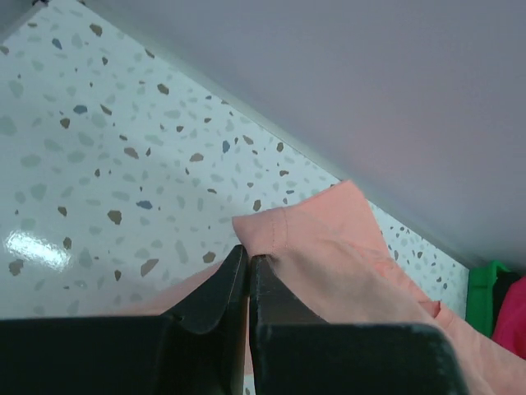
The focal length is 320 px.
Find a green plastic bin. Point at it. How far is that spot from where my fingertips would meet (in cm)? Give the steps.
Where the fingertips would meet: pixel (250, 253), depth ≈ 14.8 cm
Green plastic bin: pixel (482, 277), depth ≈ 69.3 cm
Ahead = object depth − fingertip depth = 69.3 − 14.8 = 54.5 cm
Right of the fingertips ≈ 47.7 cm
Down from the fingertips ≈ 14.5 cm
Straight-line distance = √(ahead² + right² + down²) = √(54.5² + 47.7² + 14.5²) = 73.9 cm
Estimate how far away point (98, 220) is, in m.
0.380
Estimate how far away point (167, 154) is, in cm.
44.6
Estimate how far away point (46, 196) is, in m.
0.360
